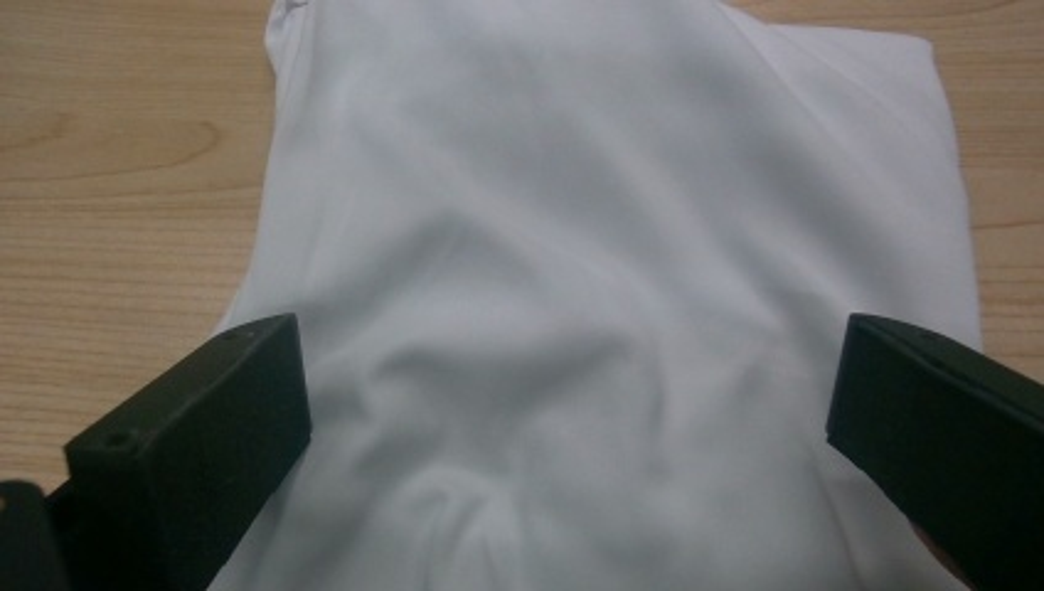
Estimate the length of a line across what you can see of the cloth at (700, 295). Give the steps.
Real span ≈ 14.2 cm
Opposite edges: (237, 295), (976, 295)
Span in the image = 976 − 237 = 739 px
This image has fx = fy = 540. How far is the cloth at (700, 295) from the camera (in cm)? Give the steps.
Depth = focal length × real span ÷ span in the image = 540 × 14.2 ÷ 739 = 10.4 cm
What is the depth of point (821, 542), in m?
0.089
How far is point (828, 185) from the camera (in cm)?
10.9
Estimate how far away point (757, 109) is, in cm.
11.3
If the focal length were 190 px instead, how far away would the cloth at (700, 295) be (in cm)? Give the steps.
Depth = focal length × real span ÷ span in the image = 190 × 14.2 ÷ 739 = 3.7 cm
